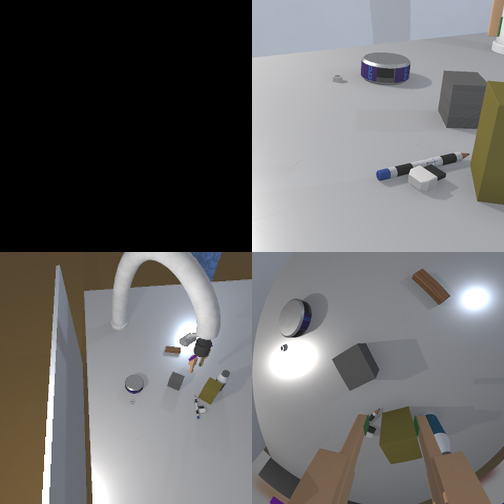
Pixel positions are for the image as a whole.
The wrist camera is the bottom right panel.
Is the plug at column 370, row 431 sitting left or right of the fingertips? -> Left.
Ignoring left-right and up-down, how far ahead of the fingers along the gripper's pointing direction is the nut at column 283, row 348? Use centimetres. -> About 10.5 cm.
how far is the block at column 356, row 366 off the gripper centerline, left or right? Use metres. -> Left: 0.050 m.
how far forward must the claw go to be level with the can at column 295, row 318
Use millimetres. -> About 78 mm.
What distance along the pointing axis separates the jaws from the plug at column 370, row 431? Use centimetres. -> About 11.9 cm.
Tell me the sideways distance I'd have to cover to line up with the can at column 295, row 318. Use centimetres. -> Left: 19.0 cm.
